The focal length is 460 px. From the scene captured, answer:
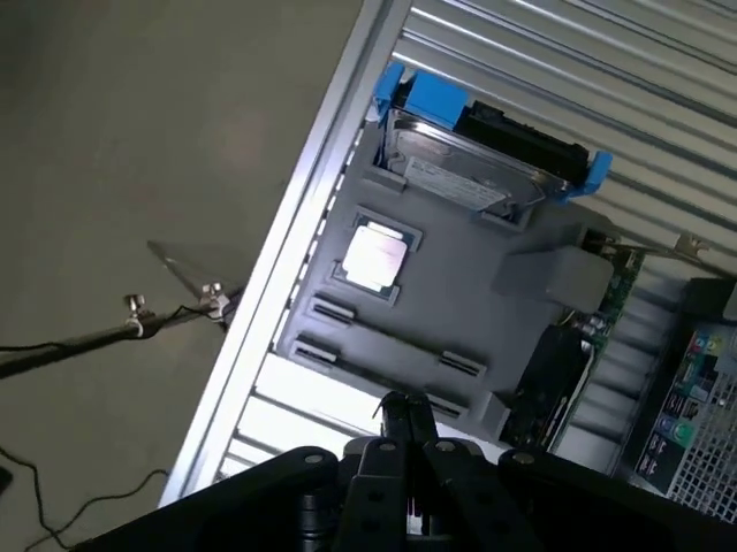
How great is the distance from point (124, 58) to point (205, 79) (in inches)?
9.19

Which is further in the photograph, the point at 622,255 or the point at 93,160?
the point at 93,160

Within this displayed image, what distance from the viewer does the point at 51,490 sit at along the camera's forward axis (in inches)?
49.31

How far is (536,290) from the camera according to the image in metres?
0.246

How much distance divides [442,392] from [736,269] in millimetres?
263

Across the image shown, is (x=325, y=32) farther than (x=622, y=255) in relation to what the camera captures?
Yes

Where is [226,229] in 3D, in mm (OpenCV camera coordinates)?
(-382, -140, 1221)

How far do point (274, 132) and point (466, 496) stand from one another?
124.5 centimetres

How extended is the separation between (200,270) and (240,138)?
37.3 cm

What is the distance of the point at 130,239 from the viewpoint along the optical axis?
4.032 feet

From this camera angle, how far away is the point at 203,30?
1.222 m

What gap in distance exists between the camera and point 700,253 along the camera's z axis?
37.1 cm

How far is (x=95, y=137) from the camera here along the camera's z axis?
1.230 metres

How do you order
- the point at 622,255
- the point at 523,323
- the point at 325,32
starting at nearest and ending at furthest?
the point at 622,255 → the point at 523,323 → the point at 325,32

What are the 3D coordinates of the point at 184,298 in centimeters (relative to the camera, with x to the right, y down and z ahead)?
(-49.7, 4.7, 122.8)

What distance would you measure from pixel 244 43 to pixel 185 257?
602 millimetres

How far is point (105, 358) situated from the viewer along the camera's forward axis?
1238mm

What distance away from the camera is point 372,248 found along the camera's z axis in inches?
13.78

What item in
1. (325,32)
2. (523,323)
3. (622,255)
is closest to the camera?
(622,255)

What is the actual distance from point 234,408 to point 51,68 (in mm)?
1339

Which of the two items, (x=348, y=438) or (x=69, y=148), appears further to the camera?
(x=69, y=148)

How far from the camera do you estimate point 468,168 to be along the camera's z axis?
24.5 centimetres

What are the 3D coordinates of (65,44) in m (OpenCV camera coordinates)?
(-0.833, -0.653, 1.233)
